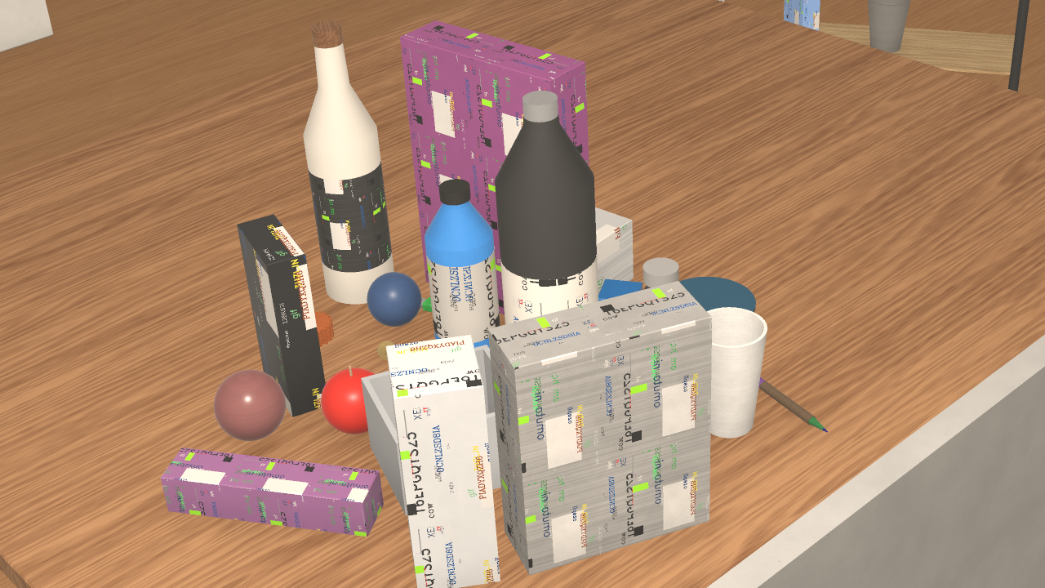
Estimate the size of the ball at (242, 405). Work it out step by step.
True size ≈ 6.4 cm
Edges: (214, 405), (285, 405)
Size in pixels = 285 − 214 = 71 px
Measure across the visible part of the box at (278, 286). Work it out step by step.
True size ≈ 19.1 cm
Edges: (266, 216), (302, 413)
Size in pixels = √((302 − 266)² + (413 − 216)²) = 200 px
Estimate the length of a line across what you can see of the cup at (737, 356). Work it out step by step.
True size ≈ 11.7 cm
Edges: (736, 307), (740, 436)
Size in pixels = √((740 − 736)² + (436 − 307)²) = 129 px
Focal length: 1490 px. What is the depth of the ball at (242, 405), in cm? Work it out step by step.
Depth = focal length × true size / size in pixels = 1490 × 6.4 / 71 = 134.3 cm
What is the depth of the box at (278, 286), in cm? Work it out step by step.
Depth = focal length × true size / size in pixels = 1490 × 19.1 / 200 = 142.3 cm
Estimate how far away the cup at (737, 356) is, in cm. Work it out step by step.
Depth = focal length × true size / size in pixels = 1490 × 11.7 / 129 = 135.1 cm
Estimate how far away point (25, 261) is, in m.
1.715
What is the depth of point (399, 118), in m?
1.985
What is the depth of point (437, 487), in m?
1.157
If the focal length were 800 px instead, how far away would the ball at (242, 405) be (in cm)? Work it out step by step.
Depth = focal length × true size / size in pixels = 800 × 6.4 / 71 = 72.1 cm
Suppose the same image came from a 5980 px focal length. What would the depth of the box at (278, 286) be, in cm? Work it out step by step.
Depth = focal length × true size / size in pixels = 5980 × 19.1 / 200 = 571.1 cm
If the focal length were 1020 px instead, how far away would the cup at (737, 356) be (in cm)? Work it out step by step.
Depth = focal length × true size / size in pixels = 1020 × 11.7 / 129 = 92.5 cm
